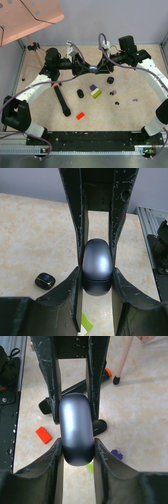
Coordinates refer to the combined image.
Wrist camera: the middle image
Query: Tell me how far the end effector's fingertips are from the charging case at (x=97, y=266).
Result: approx 2.5 centimetres
